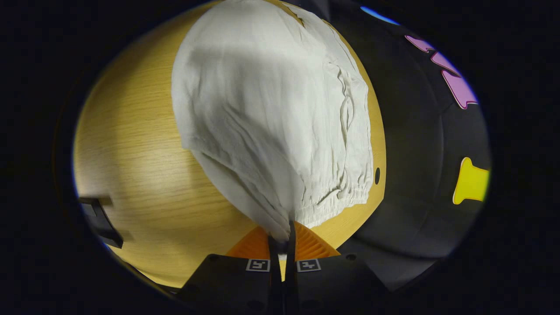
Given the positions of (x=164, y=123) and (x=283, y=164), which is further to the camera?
(x=283, y=164)

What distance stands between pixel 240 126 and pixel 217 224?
0.092m

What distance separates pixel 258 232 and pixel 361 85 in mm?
396

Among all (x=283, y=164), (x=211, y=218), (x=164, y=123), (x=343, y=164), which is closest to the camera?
(x=164, y=123)

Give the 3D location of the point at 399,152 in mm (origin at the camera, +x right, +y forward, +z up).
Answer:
(422, 365, 35)

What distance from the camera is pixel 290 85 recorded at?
0.127 metres

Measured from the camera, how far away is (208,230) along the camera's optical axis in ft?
0.301

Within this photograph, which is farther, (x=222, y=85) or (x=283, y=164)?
(x=283, y=164)

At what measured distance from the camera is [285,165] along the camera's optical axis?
0.128 metres

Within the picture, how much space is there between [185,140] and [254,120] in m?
0.057

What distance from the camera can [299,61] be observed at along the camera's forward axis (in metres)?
0.132

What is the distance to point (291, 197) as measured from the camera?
13.3 cm

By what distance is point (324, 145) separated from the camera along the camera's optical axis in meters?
0.160

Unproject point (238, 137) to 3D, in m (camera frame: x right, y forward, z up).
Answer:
(-0.032, 0.102, 0.020)

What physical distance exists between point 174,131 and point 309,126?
127 mm

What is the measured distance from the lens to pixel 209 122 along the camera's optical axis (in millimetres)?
88

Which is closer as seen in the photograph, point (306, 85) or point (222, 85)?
point (222, 85)

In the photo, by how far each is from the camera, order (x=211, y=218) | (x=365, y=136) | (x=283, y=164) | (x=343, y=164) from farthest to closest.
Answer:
1. (x=365, y=136)
2. (x=343, y=164)
3. (x=283, y=164)
4. (x=211, y=218)

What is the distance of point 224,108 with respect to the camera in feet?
0.304

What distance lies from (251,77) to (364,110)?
0.272m

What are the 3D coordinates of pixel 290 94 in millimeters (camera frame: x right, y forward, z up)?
(10, 127, 76)

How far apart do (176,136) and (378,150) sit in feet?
1.450

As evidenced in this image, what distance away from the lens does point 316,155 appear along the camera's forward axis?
15.2 cm
